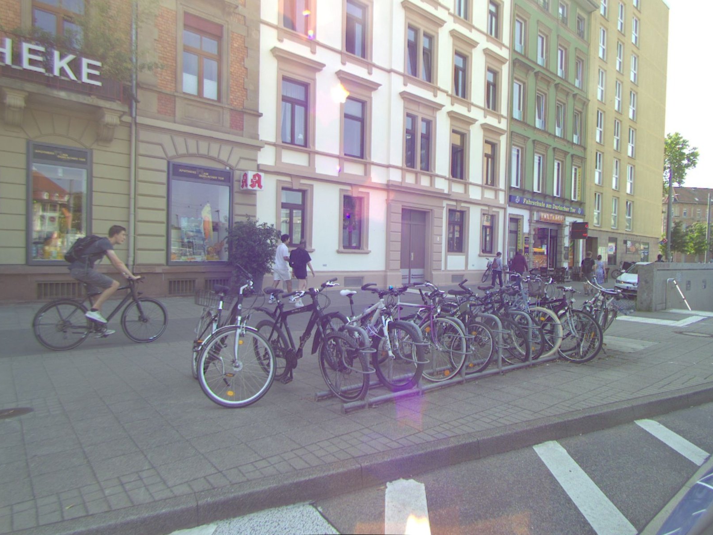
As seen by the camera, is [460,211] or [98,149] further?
[460,211]

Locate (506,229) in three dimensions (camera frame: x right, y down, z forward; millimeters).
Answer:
(7683, -1855, 22647)

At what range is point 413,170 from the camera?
18.1 metres

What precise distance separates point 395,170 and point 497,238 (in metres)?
7.82

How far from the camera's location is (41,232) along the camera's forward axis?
1074 cm

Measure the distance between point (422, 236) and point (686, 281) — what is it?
9.23 m

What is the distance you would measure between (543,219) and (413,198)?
1143 centimetres

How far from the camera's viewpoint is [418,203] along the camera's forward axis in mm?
18229

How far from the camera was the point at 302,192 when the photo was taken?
15.1 m

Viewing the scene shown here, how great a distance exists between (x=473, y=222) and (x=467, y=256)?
5.20 ft

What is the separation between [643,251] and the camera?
35477mm

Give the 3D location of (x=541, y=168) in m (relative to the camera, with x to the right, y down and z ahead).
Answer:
(10.68, -5.51, 25.58)

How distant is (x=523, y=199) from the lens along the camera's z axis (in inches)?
925

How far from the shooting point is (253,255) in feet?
42.7

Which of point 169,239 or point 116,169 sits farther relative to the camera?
point 169,239

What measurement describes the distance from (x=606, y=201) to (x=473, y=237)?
15.1 m

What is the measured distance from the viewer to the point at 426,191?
18273 mm

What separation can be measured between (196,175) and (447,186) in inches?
442

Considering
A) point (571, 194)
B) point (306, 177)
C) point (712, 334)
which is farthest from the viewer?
point (571, 194)

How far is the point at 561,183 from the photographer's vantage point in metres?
26.8

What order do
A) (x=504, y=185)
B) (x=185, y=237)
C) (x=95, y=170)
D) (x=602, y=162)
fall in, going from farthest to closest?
1. (x=602, y=162)
2. (x=504, y=185)
3. (x=185, y=237)
4. (x=95, y=170)

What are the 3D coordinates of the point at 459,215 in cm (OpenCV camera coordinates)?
(481, -233, 2061)

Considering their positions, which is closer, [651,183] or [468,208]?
[468,208]
